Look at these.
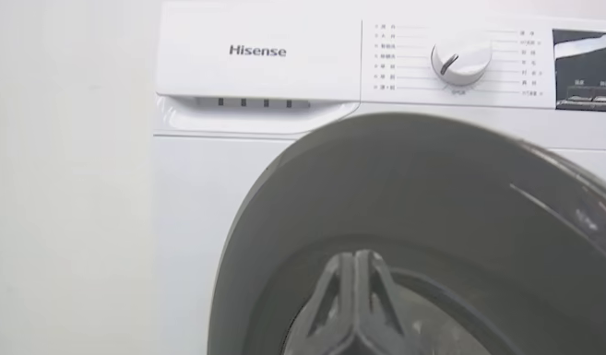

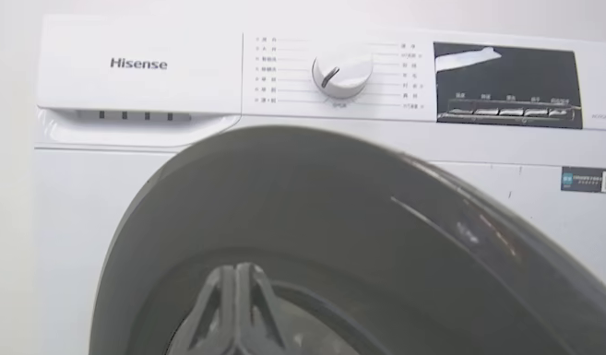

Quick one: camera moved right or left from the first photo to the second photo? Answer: right
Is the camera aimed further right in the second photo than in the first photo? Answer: yes
